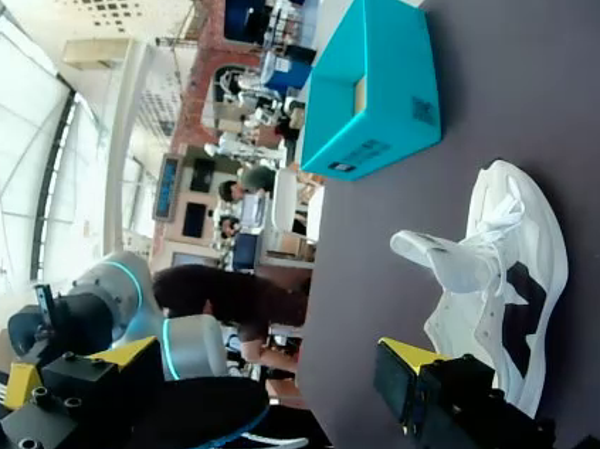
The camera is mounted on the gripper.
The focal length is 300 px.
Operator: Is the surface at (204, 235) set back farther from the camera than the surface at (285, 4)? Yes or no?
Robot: yes
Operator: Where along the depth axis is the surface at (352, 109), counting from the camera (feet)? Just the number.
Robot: 2.5
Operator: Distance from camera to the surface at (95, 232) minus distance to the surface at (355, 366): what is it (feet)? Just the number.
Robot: 18.5
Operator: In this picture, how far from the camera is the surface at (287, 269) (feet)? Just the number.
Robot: 8.5
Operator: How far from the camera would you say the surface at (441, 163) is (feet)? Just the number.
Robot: 1.4
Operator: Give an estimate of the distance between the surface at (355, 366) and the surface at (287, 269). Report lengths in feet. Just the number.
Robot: 6.6
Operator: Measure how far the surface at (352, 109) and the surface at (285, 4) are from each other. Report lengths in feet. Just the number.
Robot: 20.3
